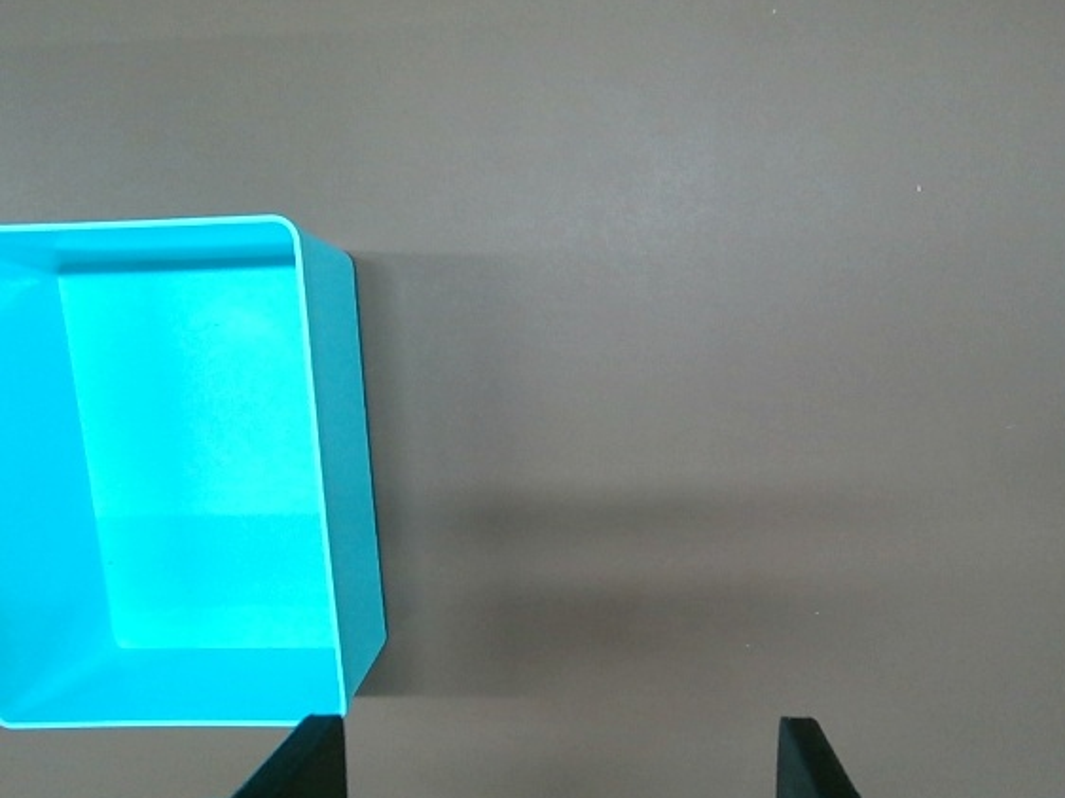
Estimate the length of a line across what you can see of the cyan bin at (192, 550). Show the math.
Physical span ≈ 32.2 cm
Edge pixels: (188, 219), (192, 723)
Span in pixels = √((192 − 188)² + (723 − 219)²) = 504 px
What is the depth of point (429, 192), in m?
0.513
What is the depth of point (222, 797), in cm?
60.5
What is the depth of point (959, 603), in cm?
54.6
